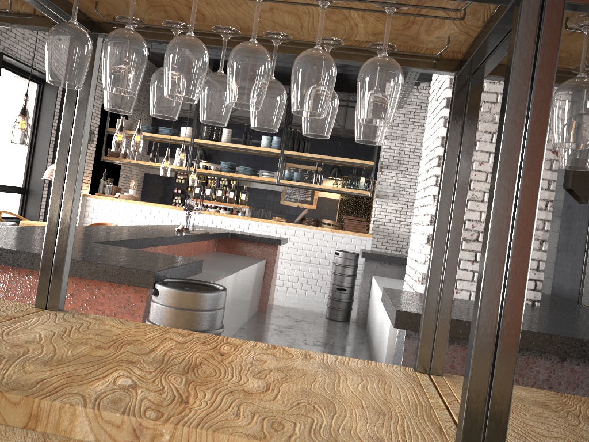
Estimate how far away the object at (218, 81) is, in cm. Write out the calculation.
Endpoints: (224, 25), (213, 125)
Real size: about 28.7 cm
Apparent size = sqrt((224 - 213)^2 + (125 - 25)^2) = 101 px
Focal length: about 510 px
Depth = focal length * real size / apparent size = 510 * 28.7 / 101 = 144.9 cm
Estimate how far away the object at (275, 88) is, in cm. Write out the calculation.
Endpoints: (279, 31), (264, 132)
Real size: about 28.7 cm
Apparent size = sqrt((279 - 264)^2 + (132 - 31)^2) = 102 px
Depth = focal length * real size / apparent size = 510 * 28.7 / 102 = 143.5 cm
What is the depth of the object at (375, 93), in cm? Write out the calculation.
Endpoints: (386, 41), (364, 144)
Real size: about 29.0 cm
Apparent size = sqrt((386 - 364)^2 + (144 - 41)^2) = 105 px
Depth = focal length * real size / apparent size = 510 * 29.0 / 105 = 140.9 cm
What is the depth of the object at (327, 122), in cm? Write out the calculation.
Endpoints: (338, 38), (313, 138)
Real size: about 28.7 cm
Apparent size = sqrt((338 - 313)^2 + (138 - 38)^2) = 103 px
Depth = focal length * real size / apparent size = 510 * 28.7 / 103 = 142.1 cm
